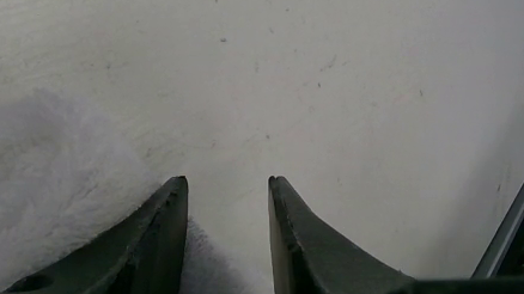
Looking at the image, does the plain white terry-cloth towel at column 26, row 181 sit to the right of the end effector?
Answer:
no
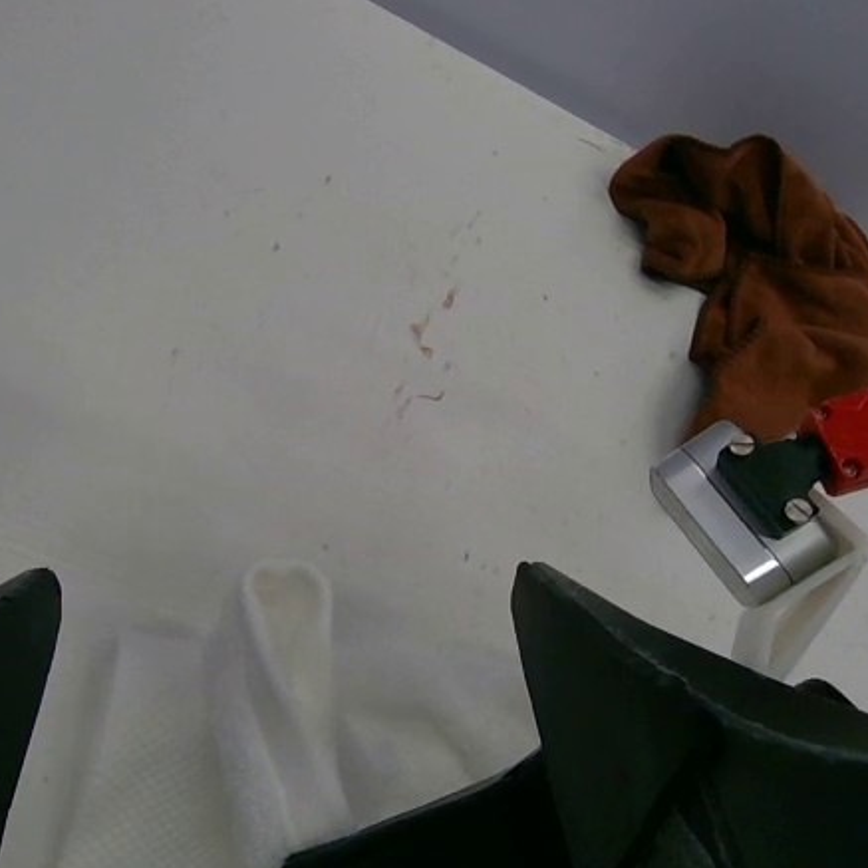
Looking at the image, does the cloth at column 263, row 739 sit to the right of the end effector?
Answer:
no
